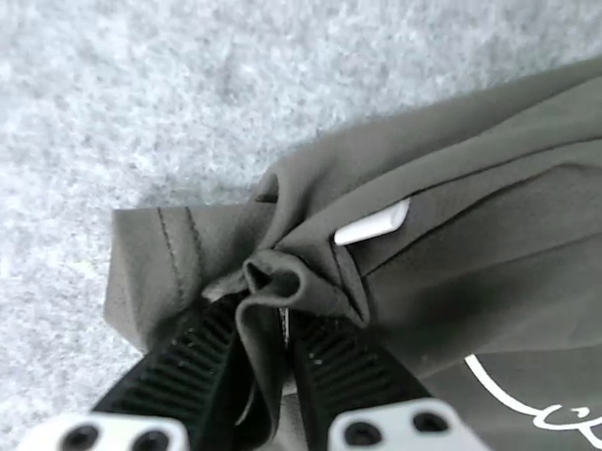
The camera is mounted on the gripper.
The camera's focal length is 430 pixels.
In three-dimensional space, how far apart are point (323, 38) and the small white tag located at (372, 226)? 5.2 centimeters.
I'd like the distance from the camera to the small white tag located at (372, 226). 11.8 centimeters.
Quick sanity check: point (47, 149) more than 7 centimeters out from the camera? Yep.
